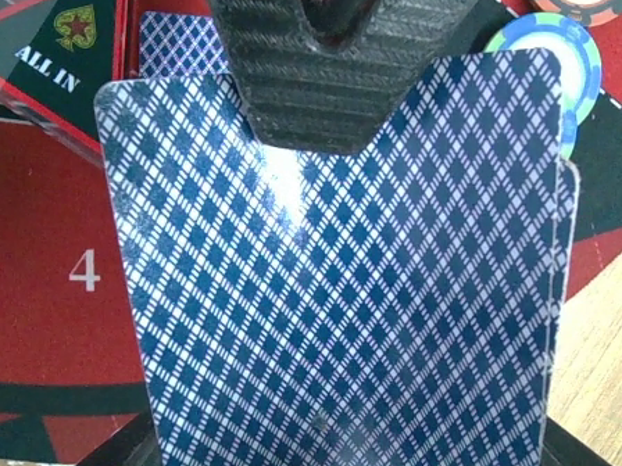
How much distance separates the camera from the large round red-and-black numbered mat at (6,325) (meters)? Approximately 0.172 meters.
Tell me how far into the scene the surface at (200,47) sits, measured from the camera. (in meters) That's 0.164 meters.
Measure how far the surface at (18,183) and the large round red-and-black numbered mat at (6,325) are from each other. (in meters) About 0.044 meters, straight-line.
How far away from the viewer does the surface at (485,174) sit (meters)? Roughly 0.060 meters.
